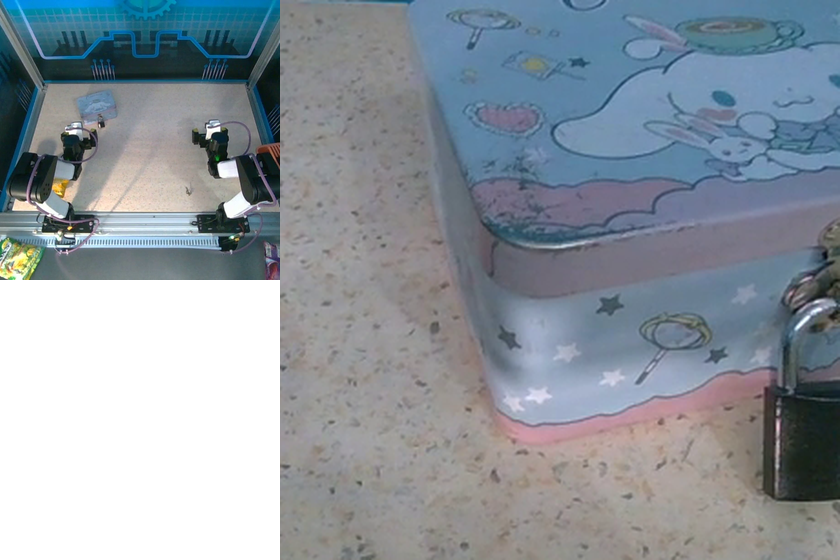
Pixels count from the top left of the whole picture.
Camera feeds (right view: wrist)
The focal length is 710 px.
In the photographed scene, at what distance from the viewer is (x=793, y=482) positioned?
0.179 metres

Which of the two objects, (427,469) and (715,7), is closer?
(427,469)

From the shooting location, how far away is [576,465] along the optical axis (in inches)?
7.57

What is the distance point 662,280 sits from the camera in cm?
16.2

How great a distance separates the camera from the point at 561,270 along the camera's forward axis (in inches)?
5.91

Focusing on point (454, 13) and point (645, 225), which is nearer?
point (645, 225)

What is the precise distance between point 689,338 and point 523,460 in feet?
0.183

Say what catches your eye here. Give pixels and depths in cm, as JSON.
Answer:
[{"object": "tin", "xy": [731, 168], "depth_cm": 16.6}, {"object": "padlock", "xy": [828, 423], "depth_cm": 17.8}]

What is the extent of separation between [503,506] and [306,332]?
0.088 metres

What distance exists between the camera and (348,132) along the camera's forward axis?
0.307 m

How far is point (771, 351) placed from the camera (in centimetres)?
19.7

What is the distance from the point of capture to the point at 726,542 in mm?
178

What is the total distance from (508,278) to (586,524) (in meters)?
0.071

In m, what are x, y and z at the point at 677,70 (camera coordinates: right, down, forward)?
(0.032, -0.057, 0.198)

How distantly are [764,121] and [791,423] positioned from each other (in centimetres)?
7.5

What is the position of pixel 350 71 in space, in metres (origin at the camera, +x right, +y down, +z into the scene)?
(-0.103, -0.102, 0.346)

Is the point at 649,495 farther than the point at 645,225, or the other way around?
the point at 649,495

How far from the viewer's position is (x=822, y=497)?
0.589 ft
